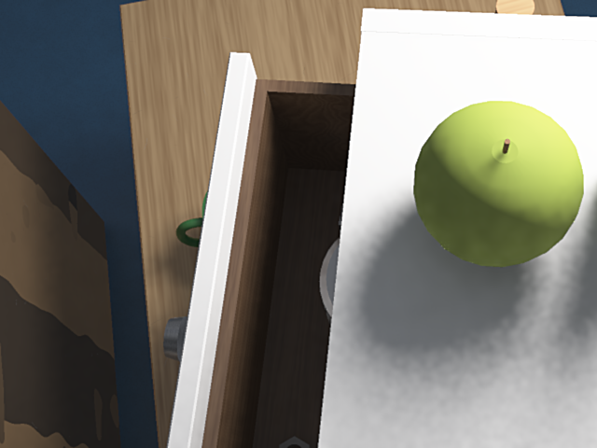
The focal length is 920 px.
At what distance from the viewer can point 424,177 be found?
1.393 feet

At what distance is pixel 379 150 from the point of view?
1.615ft

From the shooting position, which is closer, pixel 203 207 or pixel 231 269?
pixel 231 269

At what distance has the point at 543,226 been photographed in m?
0.408

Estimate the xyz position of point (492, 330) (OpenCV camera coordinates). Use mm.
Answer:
(95, 53, 452)

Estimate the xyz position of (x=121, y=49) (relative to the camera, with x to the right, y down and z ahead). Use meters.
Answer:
(-0.375, -0.369, 1.945)

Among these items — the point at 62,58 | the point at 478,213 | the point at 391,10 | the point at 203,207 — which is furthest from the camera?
the point at 62,58

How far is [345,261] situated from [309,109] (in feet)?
0.466

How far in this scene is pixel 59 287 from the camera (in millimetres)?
1460

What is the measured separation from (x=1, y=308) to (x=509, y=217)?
3.097 feet

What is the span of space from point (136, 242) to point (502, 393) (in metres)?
1.408

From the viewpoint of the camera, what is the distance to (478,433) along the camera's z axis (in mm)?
435

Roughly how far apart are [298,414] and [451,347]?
0.185 metres

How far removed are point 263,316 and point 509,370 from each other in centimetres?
20.7

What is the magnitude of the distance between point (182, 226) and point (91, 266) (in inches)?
30.27

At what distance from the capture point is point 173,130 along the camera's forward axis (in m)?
1.083

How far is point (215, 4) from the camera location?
3.735 feet

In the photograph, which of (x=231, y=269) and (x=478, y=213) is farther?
(x=231, y=269)

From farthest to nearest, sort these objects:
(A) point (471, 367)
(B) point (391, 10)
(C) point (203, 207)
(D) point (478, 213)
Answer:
(C) point (203, 207) > (B) point (391, 10) > (A) point (471, 367) > (D) point (478, 213)

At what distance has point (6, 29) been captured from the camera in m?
1.994

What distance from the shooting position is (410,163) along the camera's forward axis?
1.600ft

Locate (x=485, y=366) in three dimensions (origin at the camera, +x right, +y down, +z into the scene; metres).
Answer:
(0.091, 0.069, 0.446)
